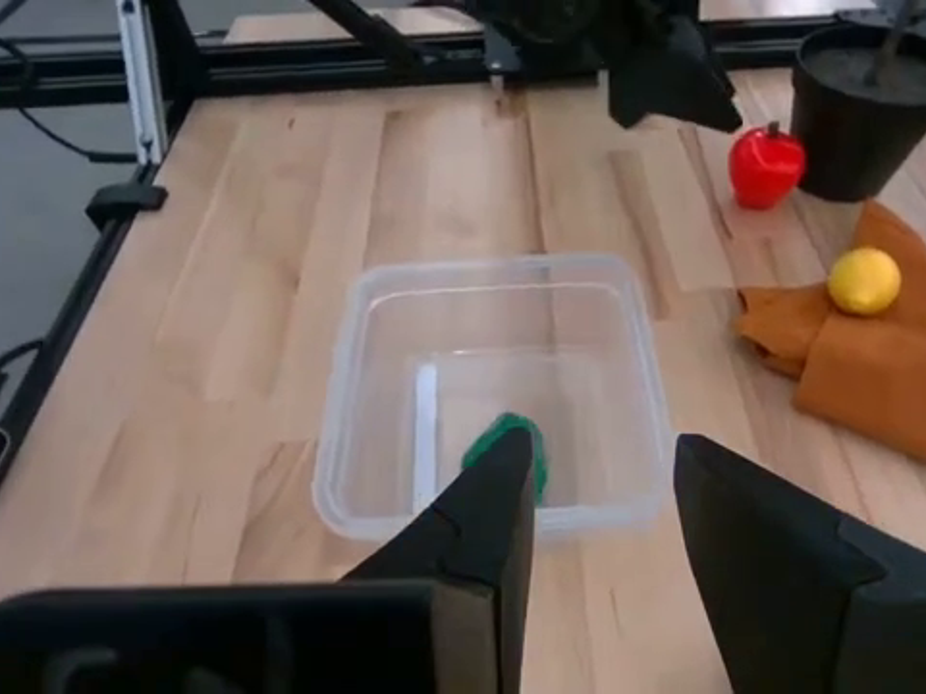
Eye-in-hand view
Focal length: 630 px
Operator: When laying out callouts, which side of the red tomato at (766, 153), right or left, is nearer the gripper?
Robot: Left.
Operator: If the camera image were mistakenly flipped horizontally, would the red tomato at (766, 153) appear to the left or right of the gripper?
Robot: Left.
